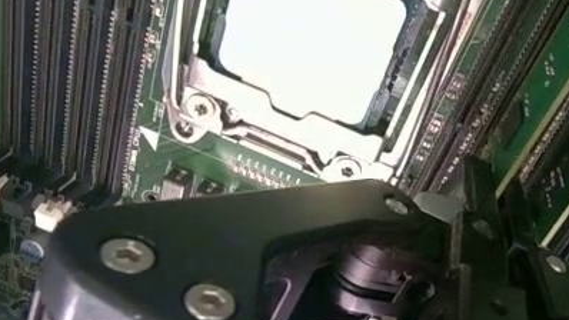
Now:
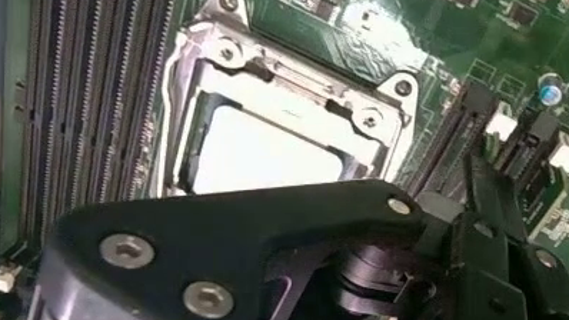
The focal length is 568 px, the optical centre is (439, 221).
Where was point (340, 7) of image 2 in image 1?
out of view
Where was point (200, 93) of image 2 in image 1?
out of view
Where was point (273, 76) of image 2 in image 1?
out of view
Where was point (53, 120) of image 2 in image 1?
out of view
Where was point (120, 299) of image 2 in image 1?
on the gripper
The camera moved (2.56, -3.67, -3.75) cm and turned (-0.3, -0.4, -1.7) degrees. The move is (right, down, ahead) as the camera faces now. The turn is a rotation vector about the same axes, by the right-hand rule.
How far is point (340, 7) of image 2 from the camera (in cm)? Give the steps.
Same point in image 1: out of view, so can't triangulate
Depth ≈ 16.2 cm
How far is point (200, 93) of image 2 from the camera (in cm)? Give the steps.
Same point in image 1: out of view, so can't triangulate
Depth ≈ 17.5 cm
